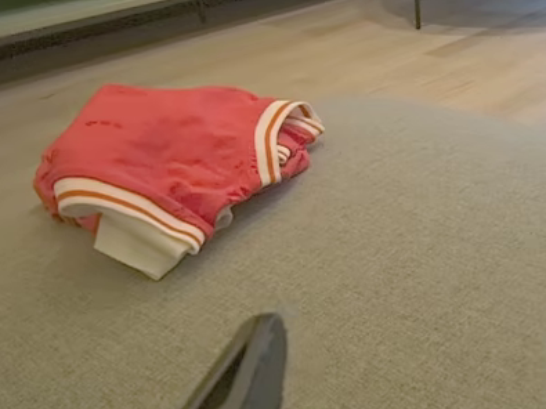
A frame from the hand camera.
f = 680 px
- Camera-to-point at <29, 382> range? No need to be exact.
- Looks like 33 cm.
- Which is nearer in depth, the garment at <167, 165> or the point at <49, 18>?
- The garment at <167, 165> is in front.
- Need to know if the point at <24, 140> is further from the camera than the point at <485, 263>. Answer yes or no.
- yes
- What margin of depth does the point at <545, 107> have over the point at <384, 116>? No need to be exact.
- 100 cm more distance.
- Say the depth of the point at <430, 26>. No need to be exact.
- About 230 cm.
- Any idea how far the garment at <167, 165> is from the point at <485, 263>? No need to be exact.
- Straight line: 19 cm.
